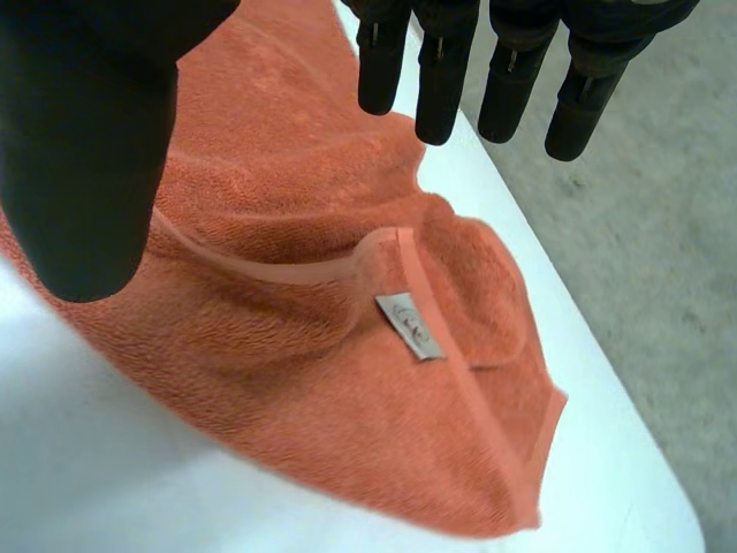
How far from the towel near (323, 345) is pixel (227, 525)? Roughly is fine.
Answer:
102 millimetres
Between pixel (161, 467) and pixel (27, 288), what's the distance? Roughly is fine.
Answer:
88 millimetres
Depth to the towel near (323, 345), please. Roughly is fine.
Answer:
257 millimetres
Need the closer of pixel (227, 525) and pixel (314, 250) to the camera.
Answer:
Pixel (227, 525)
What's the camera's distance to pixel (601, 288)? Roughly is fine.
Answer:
582 millimetres
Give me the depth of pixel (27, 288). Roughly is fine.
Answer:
177 millimetres
